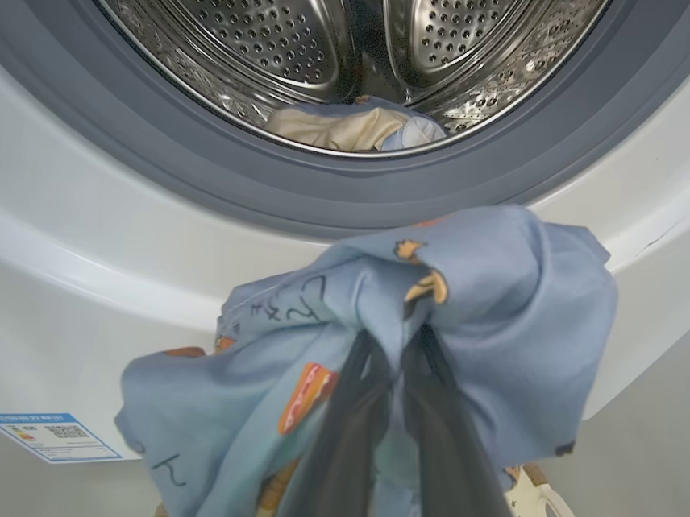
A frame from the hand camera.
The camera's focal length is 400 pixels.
Query: Compare the depth of the spot at (393, 22) and the spot at (82, 423). Which is farther? Use a full sentence.
Result: From the camera's viewpoint, the farther of the spot at (393, 22) and the spot at (82, 423) is the spot at (393, 22).
Query: Given 0.6 metres, is the spot at (633, 452) nearer the camera than that?
Result: yes
Query: delta depth the spot at (184, 283) vs the spot at (6, 199), in meters? A rough figure will do. Use a full sentence.
Result: Subtracting the depth of the spot at (6, 199) from that of the spot at (184, 283) gives 0.05 metres.
Query: In this picture, how far from the camera is the spot at (649, 194), in meters? A rough figure will do. Use a full sentence.
Result: The camera sees the spot at (649, 194) at a depth of 0.22 metres.
Query: Along the viewing direction, how far away is the spot at (30, 439), in meters? A rough figure will do. Use a full sentence.
Result: From where the picture was taken, the spot at (30, 439) is about 0.37 metres away.
